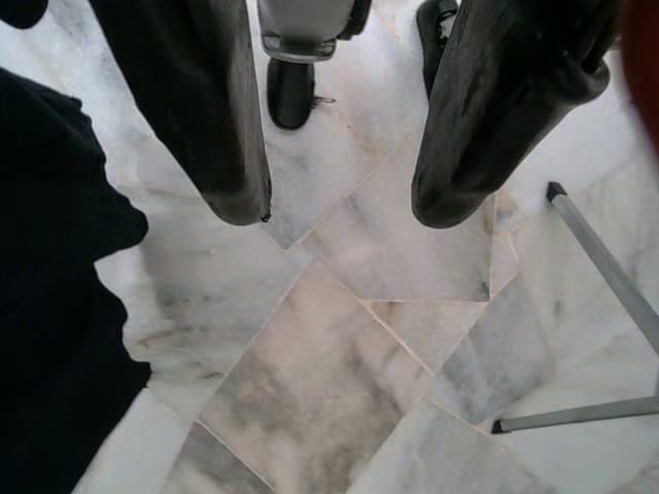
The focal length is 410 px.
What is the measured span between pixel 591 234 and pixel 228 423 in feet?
2.150

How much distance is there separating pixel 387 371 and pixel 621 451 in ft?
1.846

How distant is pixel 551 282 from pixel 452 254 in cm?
20.3

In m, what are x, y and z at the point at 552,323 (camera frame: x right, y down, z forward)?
(0.413, 0.134, 0.755)

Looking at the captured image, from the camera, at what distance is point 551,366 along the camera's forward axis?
0.773 meters

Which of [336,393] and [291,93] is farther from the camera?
[336,393]

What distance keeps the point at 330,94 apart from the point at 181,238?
317 mm

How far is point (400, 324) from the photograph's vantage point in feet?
2.317

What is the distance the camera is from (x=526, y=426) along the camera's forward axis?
701 millimetres

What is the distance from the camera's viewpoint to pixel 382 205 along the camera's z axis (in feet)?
2.187

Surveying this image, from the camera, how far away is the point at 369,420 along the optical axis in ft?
2.389

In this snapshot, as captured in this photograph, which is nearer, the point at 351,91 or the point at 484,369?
the point at 351,91

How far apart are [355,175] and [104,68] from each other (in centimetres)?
39.5

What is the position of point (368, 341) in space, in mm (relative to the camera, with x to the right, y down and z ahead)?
(64, 153, 702)

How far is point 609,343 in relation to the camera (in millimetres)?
784

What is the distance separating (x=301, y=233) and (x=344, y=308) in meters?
0.147

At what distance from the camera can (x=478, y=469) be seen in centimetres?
78.7

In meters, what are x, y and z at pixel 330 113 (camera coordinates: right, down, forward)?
(-0.001, -0.213, 0.627)

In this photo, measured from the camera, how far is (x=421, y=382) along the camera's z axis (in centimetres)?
73.1

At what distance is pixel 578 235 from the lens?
631 mm
